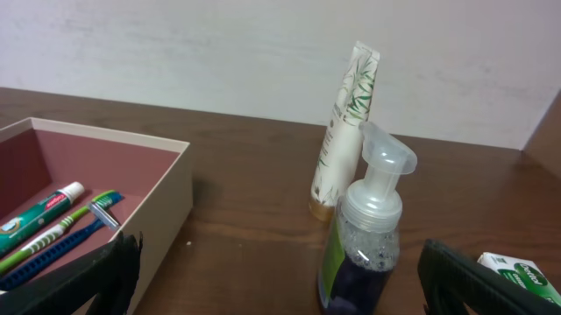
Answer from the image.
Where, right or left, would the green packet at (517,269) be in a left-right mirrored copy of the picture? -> left
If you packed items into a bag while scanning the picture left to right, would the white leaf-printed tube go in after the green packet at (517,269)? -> no
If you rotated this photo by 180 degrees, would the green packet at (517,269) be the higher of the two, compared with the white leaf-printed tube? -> yes
